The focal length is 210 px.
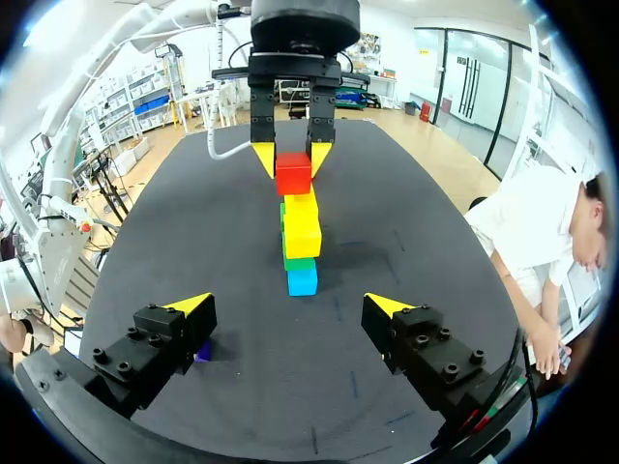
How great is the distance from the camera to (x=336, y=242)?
0.895 ft

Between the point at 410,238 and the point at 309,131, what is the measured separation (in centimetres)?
21.3

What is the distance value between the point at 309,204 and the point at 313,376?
0.169m

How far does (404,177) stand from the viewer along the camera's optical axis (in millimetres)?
382

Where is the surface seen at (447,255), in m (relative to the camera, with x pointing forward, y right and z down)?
(0.244, 0.226, 0.046)

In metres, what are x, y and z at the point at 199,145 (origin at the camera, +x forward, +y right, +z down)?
(0.519, -0.284, -0.234)

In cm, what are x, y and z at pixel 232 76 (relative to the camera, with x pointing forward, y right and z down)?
(13.2, -5.4, -12.5)

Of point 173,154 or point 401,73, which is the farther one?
point 401,73

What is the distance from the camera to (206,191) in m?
0.361

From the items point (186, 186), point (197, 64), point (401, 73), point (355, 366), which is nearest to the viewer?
point (355, 366)

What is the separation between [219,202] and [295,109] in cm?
314.5

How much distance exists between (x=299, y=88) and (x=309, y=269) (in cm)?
370.3

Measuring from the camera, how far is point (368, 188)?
1.168ft

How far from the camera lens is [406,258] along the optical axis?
0.810ft

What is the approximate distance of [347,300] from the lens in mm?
214

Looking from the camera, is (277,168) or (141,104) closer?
(277,168)

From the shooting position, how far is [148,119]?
312.8 cm

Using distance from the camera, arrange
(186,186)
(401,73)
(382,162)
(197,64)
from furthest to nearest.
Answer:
(401,73) > (197,64) > (382,162) > (186,186)

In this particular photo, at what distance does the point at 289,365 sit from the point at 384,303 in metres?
0.137

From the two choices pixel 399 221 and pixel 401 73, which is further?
pixel 401 73

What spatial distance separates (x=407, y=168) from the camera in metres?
0.406

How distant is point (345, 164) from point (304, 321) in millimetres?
328

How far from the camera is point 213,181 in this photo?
15.13 inches
